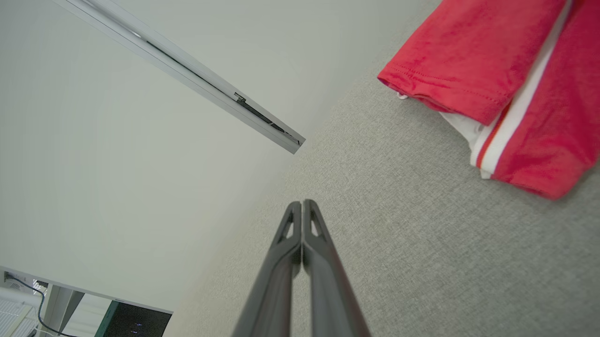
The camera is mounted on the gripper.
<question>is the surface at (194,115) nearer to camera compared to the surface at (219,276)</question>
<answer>nope</answer>
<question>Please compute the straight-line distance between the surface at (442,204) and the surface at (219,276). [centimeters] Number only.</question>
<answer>42.2</answer>
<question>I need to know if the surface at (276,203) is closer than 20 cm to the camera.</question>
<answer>nope</answer>
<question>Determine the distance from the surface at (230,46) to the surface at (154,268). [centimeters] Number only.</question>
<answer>83.8</answer>
